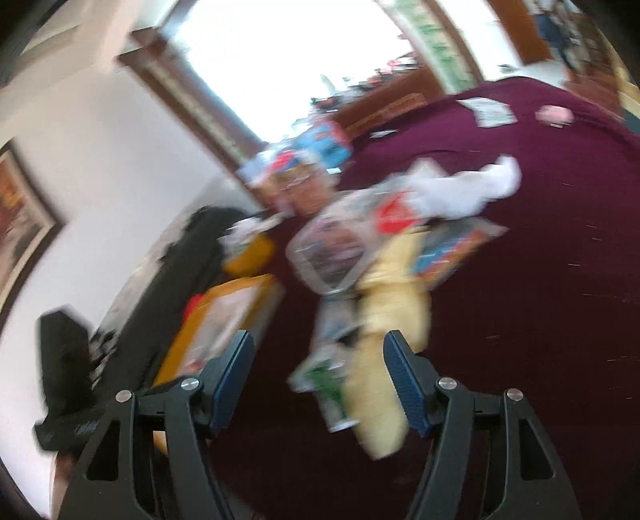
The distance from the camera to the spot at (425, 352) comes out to 0.17 metres.
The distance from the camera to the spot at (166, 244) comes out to 1.38 metres.
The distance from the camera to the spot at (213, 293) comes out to 0.45 metres.
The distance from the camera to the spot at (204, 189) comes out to 1.62 metres.
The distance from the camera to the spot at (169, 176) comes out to 1.40 metres.
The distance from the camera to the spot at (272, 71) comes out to 1.18 metres.
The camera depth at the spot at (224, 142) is 1.54 metres.
